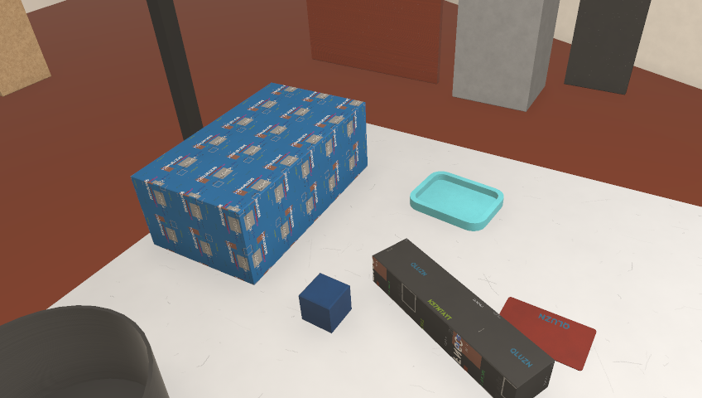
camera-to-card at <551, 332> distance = 52 centimetres.
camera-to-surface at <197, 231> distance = 59 centimetres.
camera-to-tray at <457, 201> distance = 69 centimetres.
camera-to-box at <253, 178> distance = 58 centimetres.
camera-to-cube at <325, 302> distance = 52 centimetres.
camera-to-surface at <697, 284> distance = 56 centimetres.
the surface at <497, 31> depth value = 266 centimetres.
